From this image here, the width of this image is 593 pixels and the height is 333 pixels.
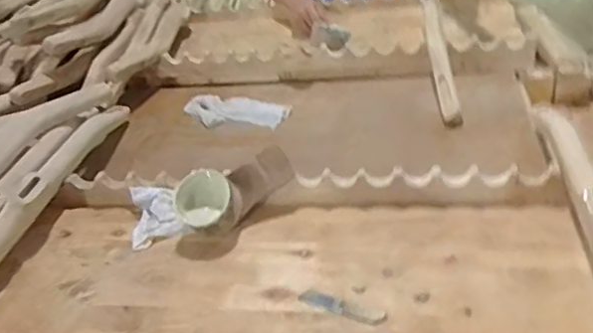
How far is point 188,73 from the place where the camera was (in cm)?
124.1

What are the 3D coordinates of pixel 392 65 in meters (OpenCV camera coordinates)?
(0.193, -0.205, 1.165)

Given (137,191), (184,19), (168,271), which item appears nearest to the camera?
(168,271)

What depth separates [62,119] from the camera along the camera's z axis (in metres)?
0.954

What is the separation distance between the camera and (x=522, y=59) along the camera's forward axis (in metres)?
1.143

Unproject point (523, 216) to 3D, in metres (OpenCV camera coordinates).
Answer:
(0.303, 0.066, 0.777)

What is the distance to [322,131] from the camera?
3.390 feet

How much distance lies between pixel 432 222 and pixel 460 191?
0.196 ft

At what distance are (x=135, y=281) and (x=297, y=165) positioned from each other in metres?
0.343

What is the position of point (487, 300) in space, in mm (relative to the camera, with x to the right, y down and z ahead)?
(214, 151, 657)

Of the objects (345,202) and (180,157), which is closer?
(345,202)

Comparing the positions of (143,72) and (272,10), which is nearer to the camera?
(143,72)

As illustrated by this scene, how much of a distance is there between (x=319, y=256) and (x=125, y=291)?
248 millimetres

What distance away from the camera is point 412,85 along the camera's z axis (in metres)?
1.111

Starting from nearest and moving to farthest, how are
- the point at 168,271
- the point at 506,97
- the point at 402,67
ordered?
the point at 168,271 → the point at 506,97 → the point at 402,67

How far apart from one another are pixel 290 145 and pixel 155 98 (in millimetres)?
380

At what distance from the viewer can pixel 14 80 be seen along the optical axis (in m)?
1.108

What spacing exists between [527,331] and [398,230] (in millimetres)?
207

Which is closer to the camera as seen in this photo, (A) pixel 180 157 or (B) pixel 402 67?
(A) pixel 180 157

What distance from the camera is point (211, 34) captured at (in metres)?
1.480

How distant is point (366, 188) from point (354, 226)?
5.8cm

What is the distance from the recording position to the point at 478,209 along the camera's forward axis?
0.796 m

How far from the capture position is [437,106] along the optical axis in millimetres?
1052
